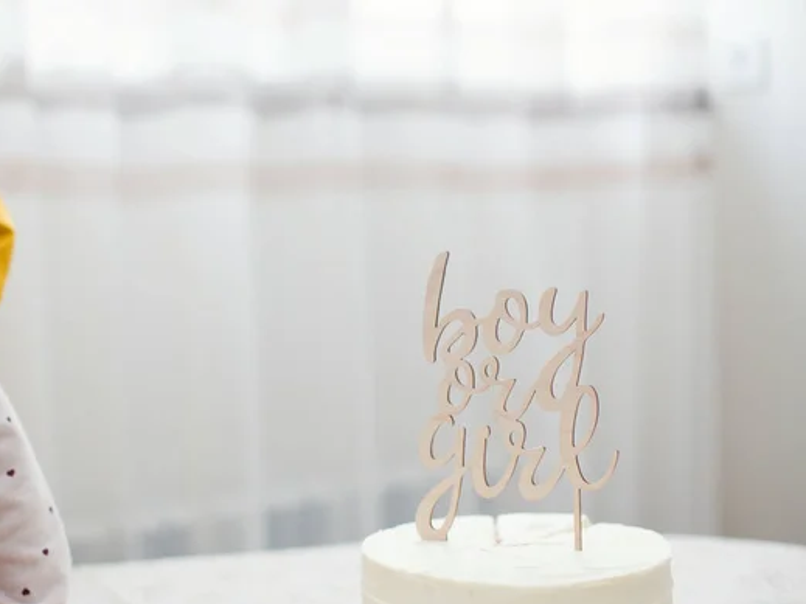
(1) Does the wooden cake topper @ x=502, y=388 fit in 10 inches of space side to side?
Solution: Yes
(2) Distance, the wooden cake topper @ x=502, y=388 to the topper stick @ x=578, y=519? No need to be exact.
Solution: Approximately 4 inches
